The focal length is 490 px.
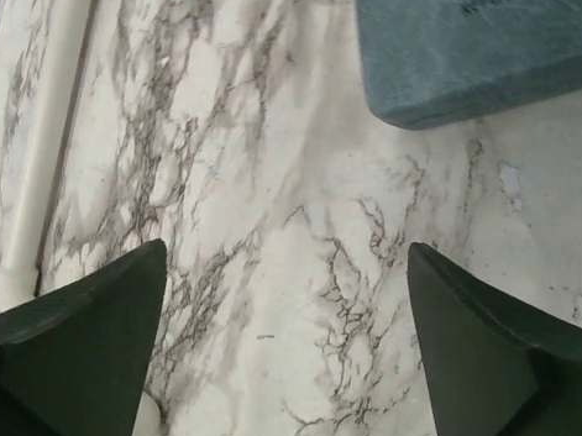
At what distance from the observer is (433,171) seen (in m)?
0.212

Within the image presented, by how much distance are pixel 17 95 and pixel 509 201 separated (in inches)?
18.64

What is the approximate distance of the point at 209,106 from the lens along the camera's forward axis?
0.304 metres

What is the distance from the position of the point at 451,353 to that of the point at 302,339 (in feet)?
0.511

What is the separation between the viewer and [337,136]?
244 mm

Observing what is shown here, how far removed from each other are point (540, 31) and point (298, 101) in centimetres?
13.2

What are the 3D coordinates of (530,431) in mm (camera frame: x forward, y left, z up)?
(68, -34, -30)

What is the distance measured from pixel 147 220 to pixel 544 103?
256 mm

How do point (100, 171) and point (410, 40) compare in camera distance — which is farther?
point (100, 171)

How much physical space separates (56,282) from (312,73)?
292 millimetres

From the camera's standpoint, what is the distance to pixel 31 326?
85mm

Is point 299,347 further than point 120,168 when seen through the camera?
No

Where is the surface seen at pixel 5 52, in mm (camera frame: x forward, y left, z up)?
(501, 297, 172)

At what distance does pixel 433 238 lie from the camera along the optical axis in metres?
0.211

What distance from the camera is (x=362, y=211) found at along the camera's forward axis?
0.234m

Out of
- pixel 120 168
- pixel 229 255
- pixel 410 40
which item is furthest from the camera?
pixel 120 168

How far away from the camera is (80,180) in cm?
39.7

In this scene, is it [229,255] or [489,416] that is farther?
[229,255]

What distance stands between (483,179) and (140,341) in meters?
0.146

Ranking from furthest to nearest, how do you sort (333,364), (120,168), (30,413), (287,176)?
1. (120,168)
2. (287,176)
3. (333,364)
4. (30,413)

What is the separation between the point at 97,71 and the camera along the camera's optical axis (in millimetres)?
389

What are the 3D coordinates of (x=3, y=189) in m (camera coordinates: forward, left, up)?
(0.489, 0.287, 0.029)

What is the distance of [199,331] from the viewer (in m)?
0.302
